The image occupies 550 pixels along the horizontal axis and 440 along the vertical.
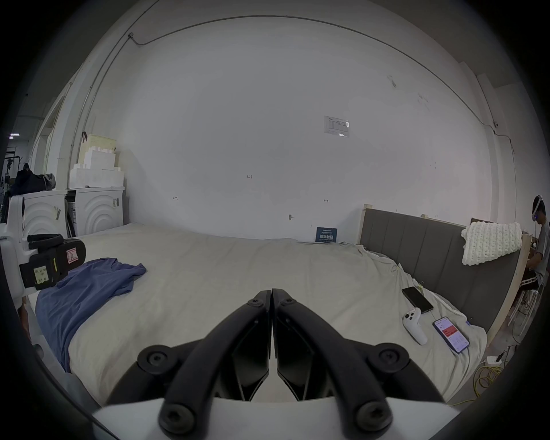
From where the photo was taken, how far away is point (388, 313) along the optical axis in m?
0.381

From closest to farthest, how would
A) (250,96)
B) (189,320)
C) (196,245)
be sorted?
(189,320)
(196,245)
(250,96)

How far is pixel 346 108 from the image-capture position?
1108 mm

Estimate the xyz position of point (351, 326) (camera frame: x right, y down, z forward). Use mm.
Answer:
(211, 293, 357)

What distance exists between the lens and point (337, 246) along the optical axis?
1.107m

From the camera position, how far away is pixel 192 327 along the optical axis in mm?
313

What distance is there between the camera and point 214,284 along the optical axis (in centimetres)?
52.5

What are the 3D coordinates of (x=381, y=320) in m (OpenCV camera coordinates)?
(0.316, 0.299, 0.358)

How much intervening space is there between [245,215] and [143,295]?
936 mm

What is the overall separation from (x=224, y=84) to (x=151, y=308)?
1623 millimetres

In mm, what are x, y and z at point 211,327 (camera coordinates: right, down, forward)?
(-159, 268, 332)

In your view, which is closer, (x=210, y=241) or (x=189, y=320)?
(x=189, y=320)

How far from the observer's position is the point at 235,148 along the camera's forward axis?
1166 mm

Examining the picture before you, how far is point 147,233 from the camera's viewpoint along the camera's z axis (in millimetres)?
938

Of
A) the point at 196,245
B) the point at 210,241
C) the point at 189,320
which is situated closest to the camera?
the point at 189,320

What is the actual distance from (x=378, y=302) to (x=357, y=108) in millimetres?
1486

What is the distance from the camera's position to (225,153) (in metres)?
1.170

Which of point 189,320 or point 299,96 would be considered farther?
point 299,96

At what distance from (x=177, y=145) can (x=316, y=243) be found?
140.1 cm

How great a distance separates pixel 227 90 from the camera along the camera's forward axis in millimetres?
1075

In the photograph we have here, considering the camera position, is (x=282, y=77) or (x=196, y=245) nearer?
(x=196, y=245)

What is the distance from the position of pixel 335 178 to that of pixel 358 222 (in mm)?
411

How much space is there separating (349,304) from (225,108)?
4.971ft
